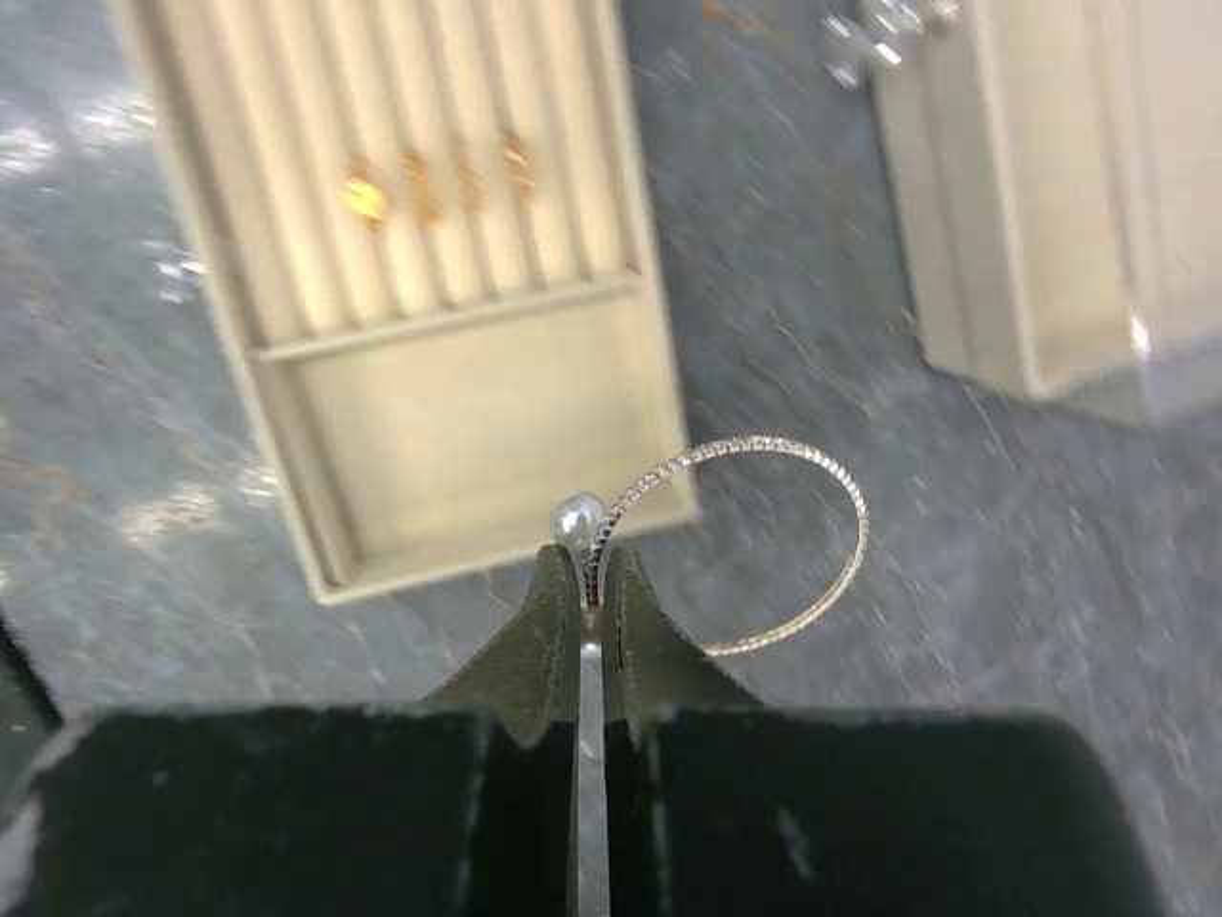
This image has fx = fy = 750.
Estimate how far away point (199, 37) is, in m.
0.213
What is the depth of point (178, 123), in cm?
21.4
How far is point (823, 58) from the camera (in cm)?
25.2
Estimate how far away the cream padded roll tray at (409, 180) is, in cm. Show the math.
Real span ≈ 13.4 cm
Opposite edges: (214, 304), (646, 200)
Apparent span = √((646 - 214)² + (304 - 200)²) = 444 px
Depth = focal length × real span / apparent span = 750 × 13.4 / 444 = 22.6 cm
